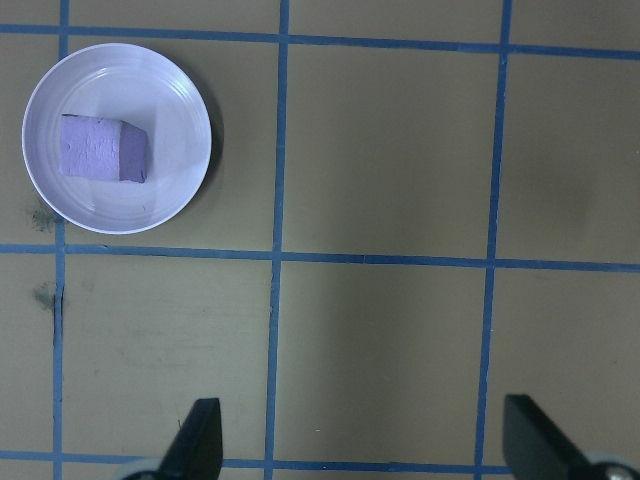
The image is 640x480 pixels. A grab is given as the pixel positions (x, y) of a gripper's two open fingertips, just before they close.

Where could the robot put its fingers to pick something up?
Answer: [[76, 183], [114, 114]]

